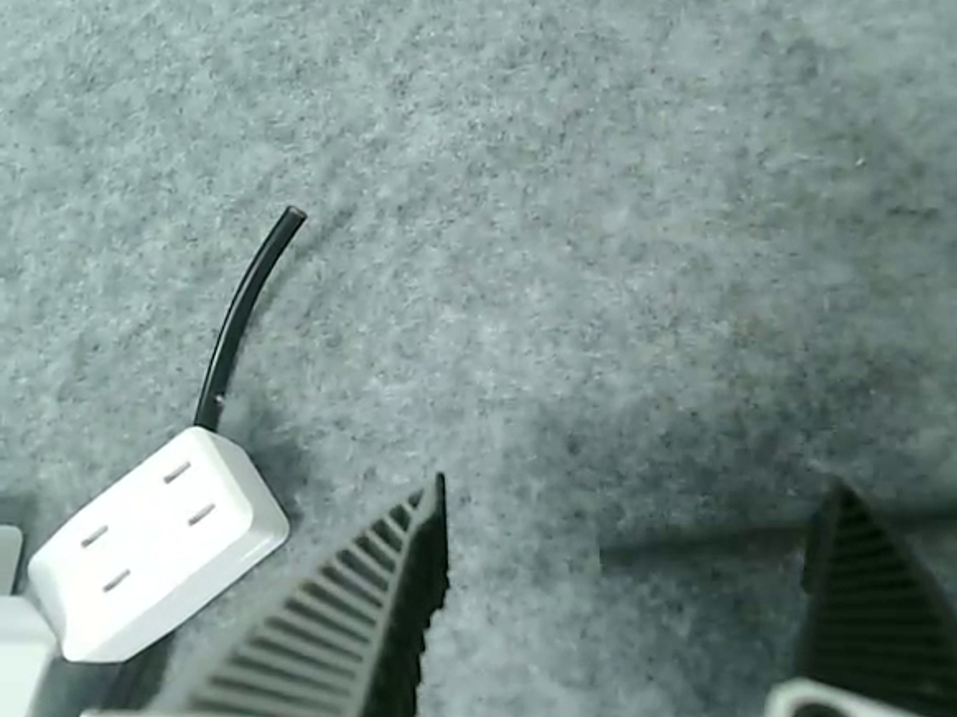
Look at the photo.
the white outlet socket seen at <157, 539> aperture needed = 3.0 centimetres.
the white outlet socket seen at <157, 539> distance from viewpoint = 14.2 centimetres.
